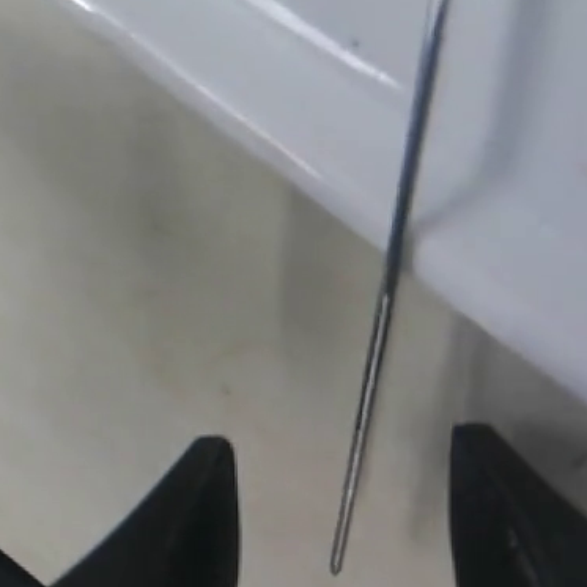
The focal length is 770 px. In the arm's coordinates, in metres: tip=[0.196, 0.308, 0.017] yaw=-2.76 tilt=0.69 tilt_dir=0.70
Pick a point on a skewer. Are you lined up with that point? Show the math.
Skewer: pixel (384, 298)
Spot straight below the gripper: (416, 427)
Offset right in the picture: about -0.009 m
Offset up in the picture: about 0.023 m
Picture right, in the arm's axes = (cos(yaw), sin(yaw)) = (cos(-2.76), sin(-2.76)) = (-0.928, -0.372)
Picture up, in the arm's axes = (-sin(yaw), cos(yaw)) = (0.372, -0.928)
Move = offset right * picture right + offset up * picture up = -0.009 * (-0.928, -0.372) + 0.023 * (0.372, -0.928) = (0.017, -0.018) m
Target = tip + move = (0.196, 0.308) + (0.017, -0.018) = (0.213, 0.290) m
Distance to move = sqrt(0.017^2 + (-0.018)^2) = 0.025 m
Lined up (within 0.02 m)? 0.025 >= 0.02, so no
